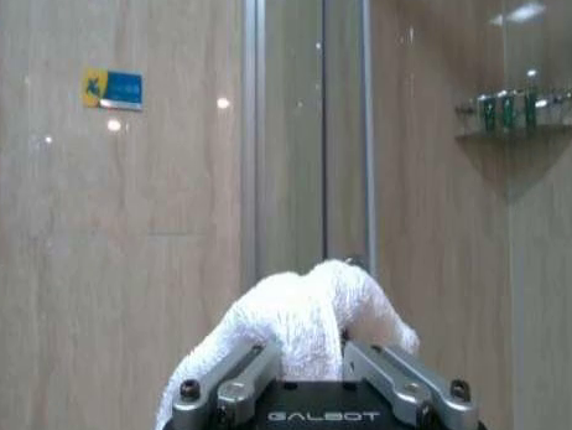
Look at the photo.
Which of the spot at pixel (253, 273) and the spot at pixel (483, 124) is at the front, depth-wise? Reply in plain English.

The spot at pixel (253, 273) is closer to the camera.

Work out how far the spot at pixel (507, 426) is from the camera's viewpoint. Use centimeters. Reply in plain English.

Approximately 112.9 centimeters.

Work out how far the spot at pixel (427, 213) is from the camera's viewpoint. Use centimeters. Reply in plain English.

109.7 centimeters, roughly.

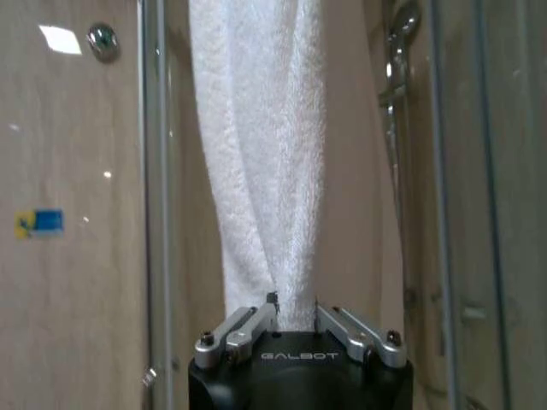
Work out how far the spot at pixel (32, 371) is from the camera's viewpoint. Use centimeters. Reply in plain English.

Approximately 81.1 centimeters.

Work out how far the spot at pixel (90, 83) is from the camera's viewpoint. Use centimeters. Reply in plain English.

89.4 centimeters, roughly.

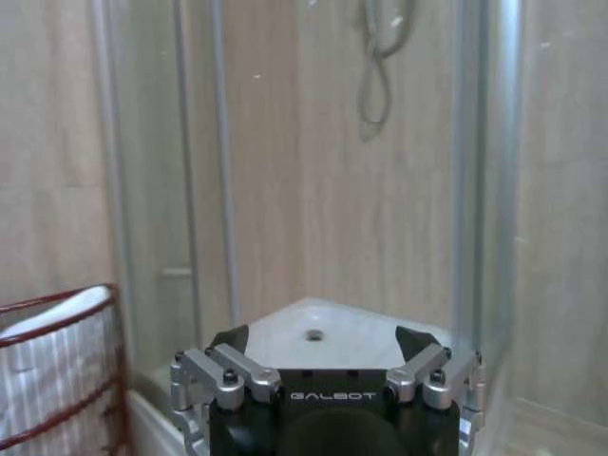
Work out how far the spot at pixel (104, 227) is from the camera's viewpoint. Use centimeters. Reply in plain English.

Approximately 76.5 centimeters.

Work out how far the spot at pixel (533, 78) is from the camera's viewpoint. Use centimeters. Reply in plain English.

68.8 centimeters, roughly.

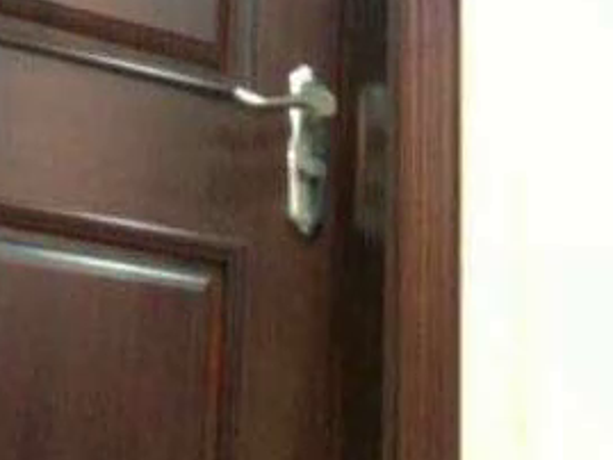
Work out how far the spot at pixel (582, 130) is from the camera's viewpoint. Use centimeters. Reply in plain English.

Approximately 90.8 centimeters.

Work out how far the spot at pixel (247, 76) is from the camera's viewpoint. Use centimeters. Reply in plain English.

85.9 centimeters, roughly.

